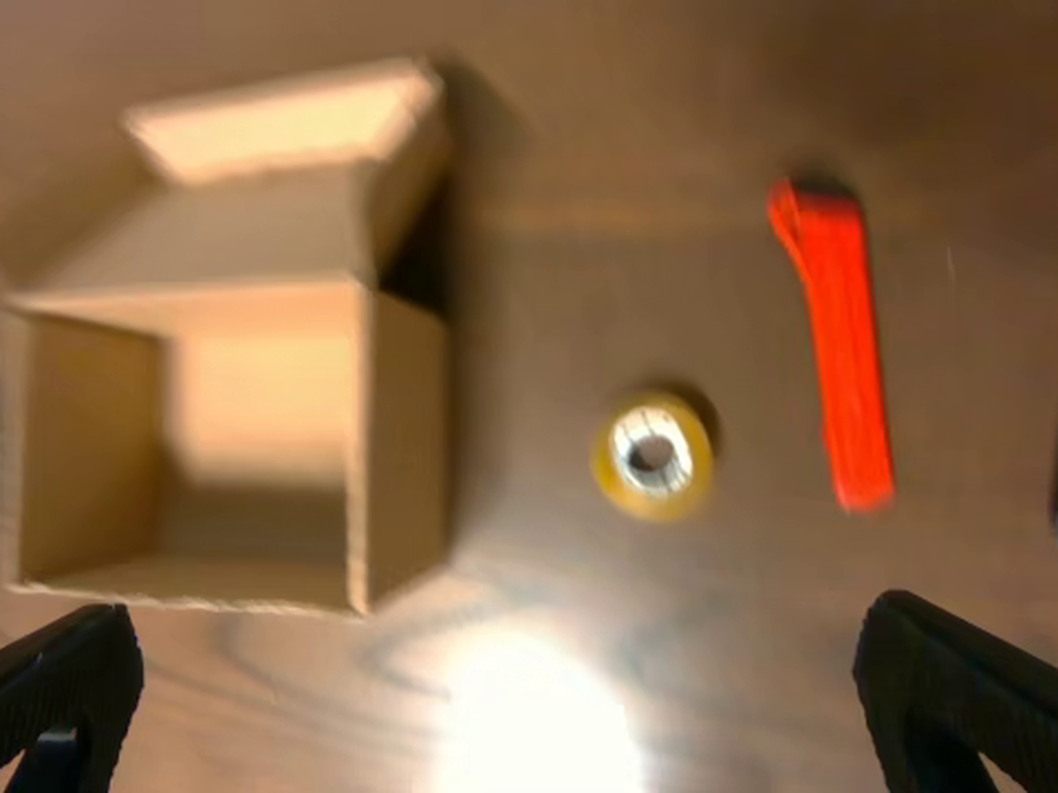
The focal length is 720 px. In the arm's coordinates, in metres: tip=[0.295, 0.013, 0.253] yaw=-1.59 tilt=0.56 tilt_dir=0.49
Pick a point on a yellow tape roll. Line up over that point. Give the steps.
Yellow tape roll: pixel (651, 454)
Where the gripper would land: (634, 495)
Gap right in the picture ≈ 0.007 m
Gap up in the picture ≈ 0.018 m
Picture right, in the arm's axes = (cos(yaw), sin(yaw)) = (cos(-1.59), sin(-1.59)) = (-0.019, -1.000)
Picture up, in the arm's axes = (-sin(yaw), cos(yaw)) = (1.000, -0.019)
Move = gap right · picture right + gap up · picture up = 0.007 · (-0.019, -1.000) + 0.018 · (1.000, -0.019) = (0.018, -0.007) m
Goal = tip + move = (0.295, 0.013) + (0.018, -0.007) = (0.313, 0.006) m
Distance to move = √(0.018² + (-0.007)²) = 0.019 m
Lined up before the move (within 0.02 m)? 0.019 < 0.02, so yes
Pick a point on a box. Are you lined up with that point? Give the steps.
Box: pixel (225, 454)
Where the gripper would land: (634, 495)
Gap right in the picture ≈ -0.238 m
Gap up in the picture ≈ 0.013 m
Picture right, in the arm's axes = (cos(yaw), sin(yaw)) = (cos(-1.59), sin(-1.59)) = (-0.019, -1.000)
Picture up, in the arm's axes = (-sin(yaw), cos(yaw)) = (1.000, -0.019)
Move = gap right · picture right + gap up · picture up = -0.238 · (-0.019, -1.000) + 0.013 · (1.000, -0.019) = (0.018, 0.238) m
Goal = tip + move = (0.295, 0.013) + (0.018, 0.238) = (0.313, 0.251) m
Distance to move = √(0.018² + 0.238²) = 0.239 m
Lined up (within 0.02 m)? 0.239 ≥ 0.02, so no
